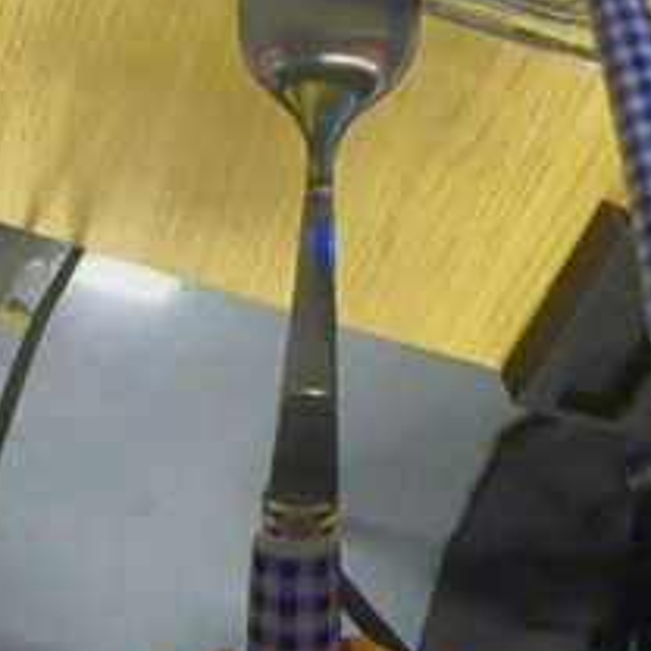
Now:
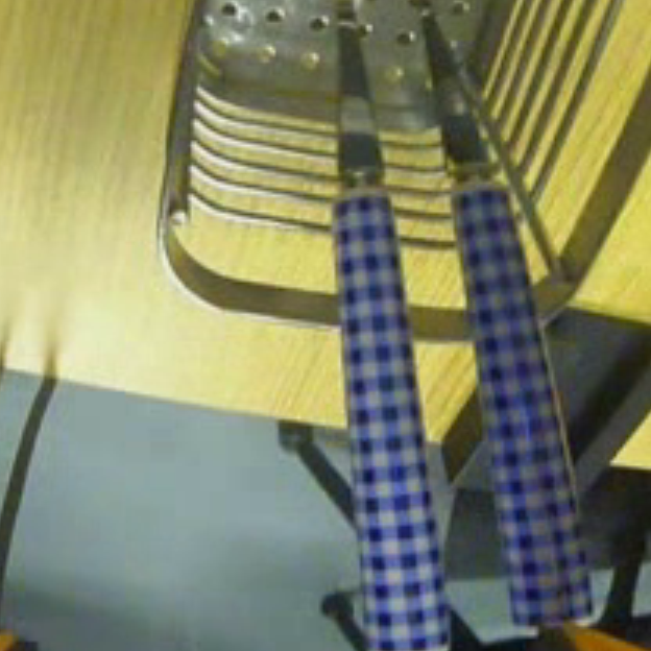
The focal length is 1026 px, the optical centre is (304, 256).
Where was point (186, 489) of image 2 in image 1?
[153, 577]
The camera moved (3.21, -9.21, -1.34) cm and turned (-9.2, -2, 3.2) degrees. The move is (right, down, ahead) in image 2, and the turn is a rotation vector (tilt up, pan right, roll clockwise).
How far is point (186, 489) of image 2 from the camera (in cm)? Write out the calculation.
Same point in image 1: (153, 577)
Lens distortion: too large to triangulate
Depth: about 151.7 cm
